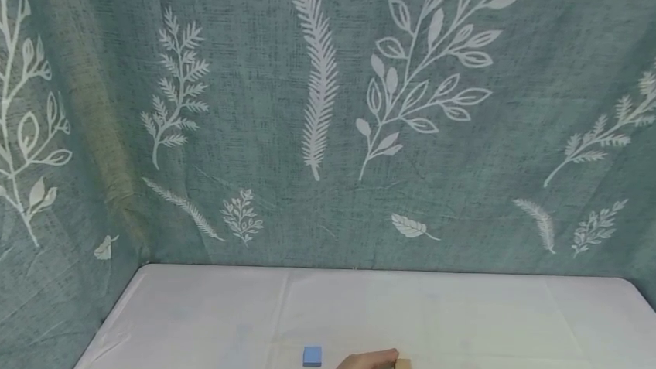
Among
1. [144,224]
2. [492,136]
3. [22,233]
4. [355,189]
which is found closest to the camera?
[22,233]

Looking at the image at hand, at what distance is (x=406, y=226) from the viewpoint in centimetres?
67.0

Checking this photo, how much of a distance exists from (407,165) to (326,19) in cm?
25.1

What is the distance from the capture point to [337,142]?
1.860 ft

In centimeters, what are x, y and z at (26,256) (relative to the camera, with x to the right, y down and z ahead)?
(-37.4, 10.0, 47.3)

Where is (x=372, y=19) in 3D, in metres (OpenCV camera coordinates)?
(0.052, -0.212, 0.468)

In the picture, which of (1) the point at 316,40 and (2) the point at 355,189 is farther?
(2) the point at 355,189

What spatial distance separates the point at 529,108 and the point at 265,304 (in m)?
0.554

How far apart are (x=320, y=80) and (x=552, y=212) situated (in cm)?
45.5

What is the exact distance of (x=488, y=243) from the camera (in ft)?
2.264

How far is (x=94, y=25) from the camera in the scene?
0.522m

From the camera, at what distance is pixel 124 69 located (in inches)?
21.68

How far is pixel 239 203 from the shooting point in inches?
25.62

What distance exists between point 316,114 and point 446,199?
268mm

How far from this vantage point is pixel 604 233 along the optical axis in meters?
0.666

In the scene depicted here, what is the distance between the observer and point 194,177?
628 mm

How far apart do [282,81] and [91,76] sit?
271 millimetres

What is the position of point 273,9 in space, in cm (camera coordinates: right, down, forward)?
(-6.4, -22.7, 47.8)

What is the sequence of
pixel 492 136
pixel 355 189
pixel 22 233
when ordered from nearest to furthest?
pixel 22 233 → pixel 492 136 → pixel 355 189

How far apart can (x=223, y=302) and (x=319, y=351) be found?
211mm

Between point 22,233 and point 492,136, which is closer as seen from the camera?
point 22,233

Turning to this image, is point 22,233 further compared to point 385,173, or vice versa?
point 385,173

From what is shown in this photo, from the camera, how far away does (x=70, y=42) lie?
1.703 ft
